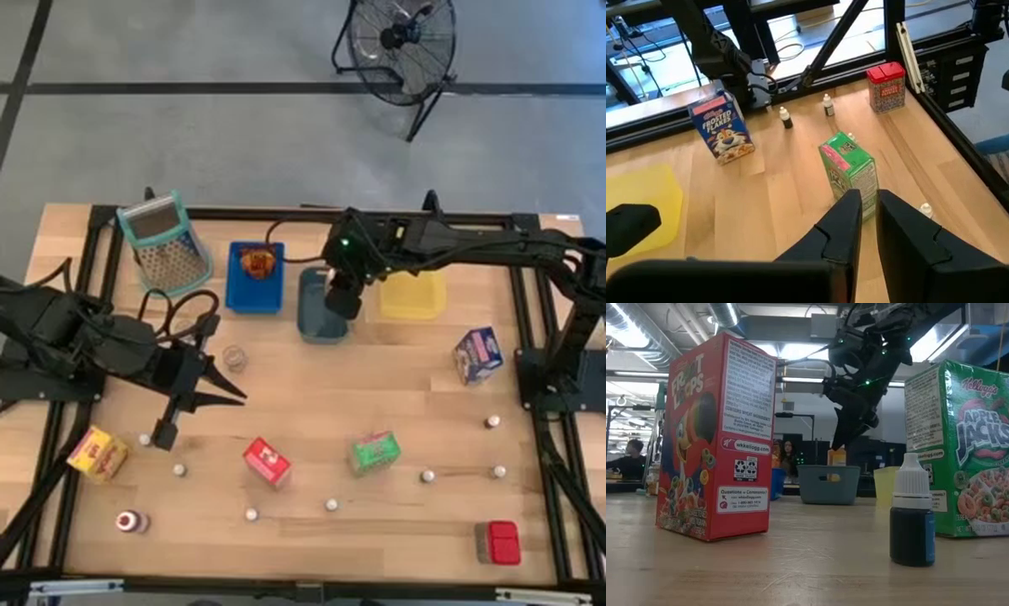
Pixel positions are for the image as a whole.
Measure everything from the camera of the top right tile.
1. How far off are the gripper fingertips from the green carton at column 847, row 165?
0.258 m from the fingertips.
